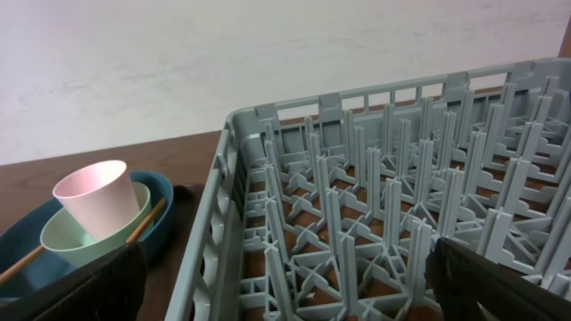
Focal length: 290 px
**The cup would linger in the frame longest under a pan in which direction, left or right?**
left

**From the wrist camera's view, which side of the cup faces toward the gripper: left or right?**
right

